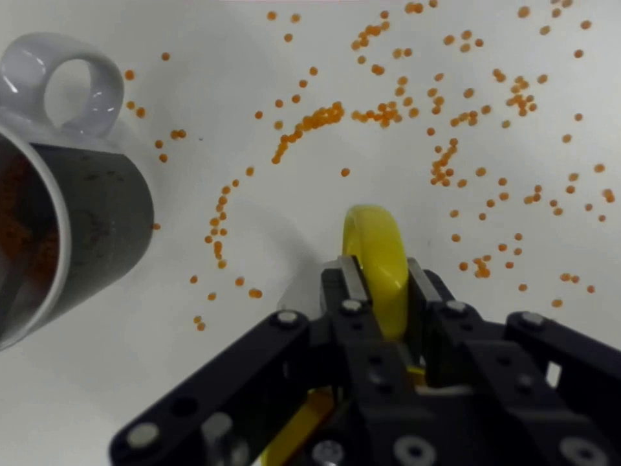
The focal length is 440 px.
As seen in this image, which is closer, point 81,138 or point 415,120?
point 81,138

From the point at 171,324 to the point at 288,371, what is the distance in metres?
0.16

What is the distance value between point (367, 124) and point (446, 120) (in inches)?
1.68

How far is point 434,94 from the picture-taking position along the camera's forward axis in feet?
0.80

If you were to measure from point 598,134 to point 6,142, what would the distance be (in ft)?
1.01

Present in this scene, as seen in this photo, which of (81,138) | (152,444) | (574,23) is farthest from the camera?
(574,23)

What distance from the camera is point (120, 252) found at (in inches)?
7.92

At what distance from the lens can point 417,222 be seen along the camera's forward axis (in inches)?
9.87

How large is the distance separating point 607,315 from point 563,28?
0.529ft

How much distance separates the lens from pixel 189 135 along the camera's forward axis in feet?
0.78

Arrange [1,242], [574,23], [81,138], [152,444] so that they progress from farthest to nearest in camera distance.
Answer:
[574,23] → [1,242] → [81,138] → [152,444]

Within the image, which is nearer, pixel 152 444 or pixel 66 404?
pixel 152 444

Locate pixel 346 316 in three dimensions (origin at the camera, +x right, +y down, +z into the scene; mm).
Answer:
(10, 23, 121)

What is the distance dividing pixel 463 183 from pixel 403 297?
12.2 centimetres

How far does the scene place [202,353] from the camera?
254 mm

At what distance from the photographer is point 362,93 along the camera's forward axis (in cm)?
24.1

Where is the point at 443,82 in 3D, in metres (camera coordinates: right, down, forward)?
(0.071, -0.081, 0.242)

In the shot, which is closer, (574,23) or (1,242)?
(1,242)

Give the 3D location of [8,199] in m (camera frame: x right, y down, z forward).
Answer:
(-0.158, -0.018, 0.224)

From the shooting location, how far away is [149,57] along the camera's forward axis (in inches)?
9.17

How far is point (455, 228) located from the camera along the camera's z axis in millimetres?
252

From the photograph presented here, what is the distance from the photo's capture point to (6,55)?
151mm

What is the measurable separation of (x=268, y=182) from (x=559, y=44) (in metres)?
0.17
